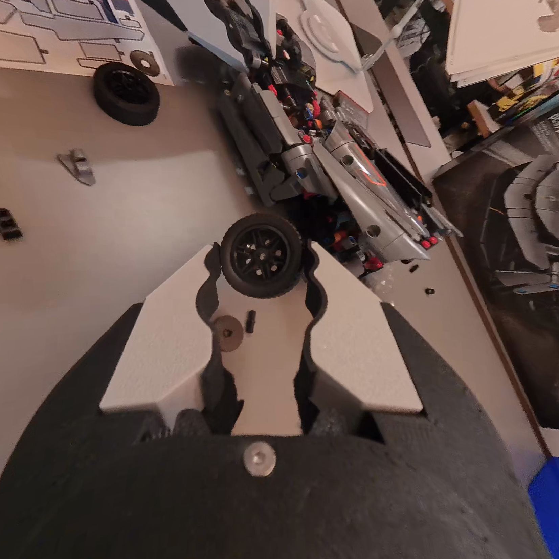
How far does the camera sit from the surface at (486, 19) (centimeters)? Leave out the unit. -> 26.0
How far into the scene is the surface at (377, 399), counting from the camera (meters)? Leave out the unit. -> 0.066
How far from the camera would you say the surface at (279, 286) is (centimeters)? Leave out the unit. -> 13.4
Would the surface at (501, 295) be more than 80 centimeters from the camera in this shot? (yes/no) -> no
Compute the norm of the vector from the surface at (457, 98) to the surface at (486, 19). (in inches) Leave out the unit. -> 66.4
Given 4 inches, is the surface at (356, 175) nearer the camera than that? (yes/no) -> no
